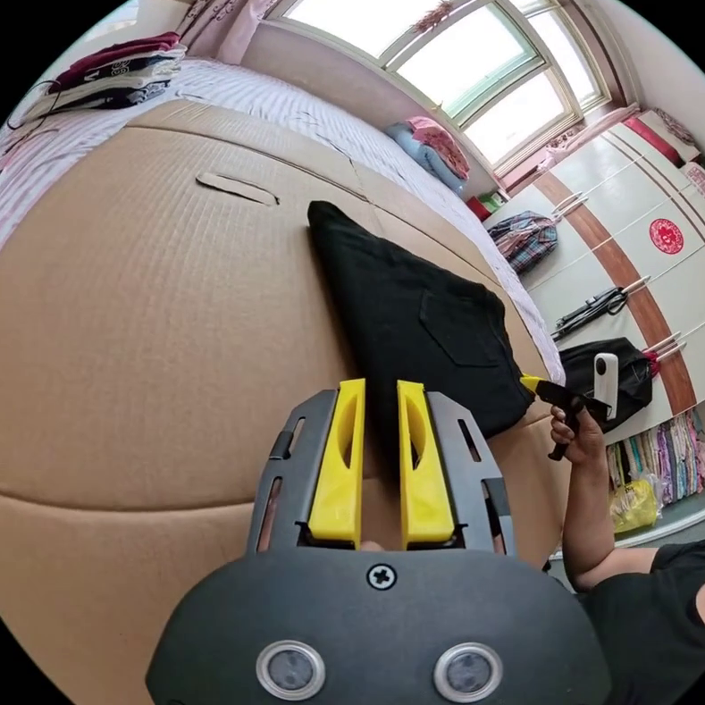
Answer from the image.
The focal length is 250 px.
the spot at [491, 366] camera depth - 35.3cm
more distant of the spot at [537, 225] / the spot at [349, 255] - the spot at [537, 225]
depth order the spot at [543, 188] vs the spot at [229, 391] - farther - the spot at [543, 188]
